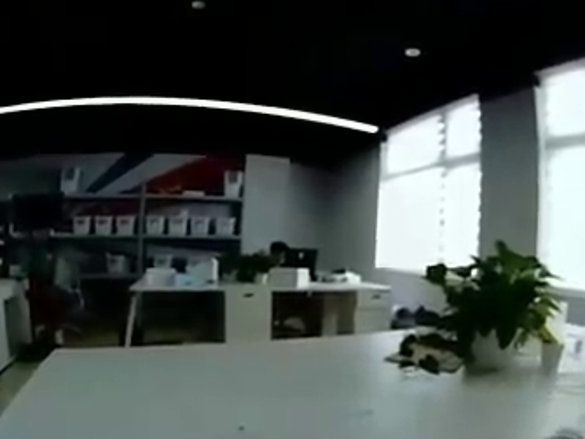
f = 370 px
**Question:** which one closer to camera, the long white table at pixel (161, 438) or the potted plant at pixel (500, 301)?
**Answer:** long white table

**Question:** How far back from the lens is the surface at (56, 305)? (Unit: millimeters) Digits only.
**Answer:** 3198

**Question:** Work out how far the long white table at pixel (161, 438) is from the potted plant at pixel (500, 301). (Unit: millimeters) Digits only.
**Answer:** 846

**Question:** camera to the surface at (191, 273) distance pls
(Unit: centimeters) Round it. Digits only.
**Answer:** 304

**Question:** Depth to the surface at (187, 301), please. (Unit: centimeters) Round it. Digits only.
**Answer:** 362

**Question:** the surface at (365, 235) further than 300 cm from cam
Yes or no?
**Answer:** yes

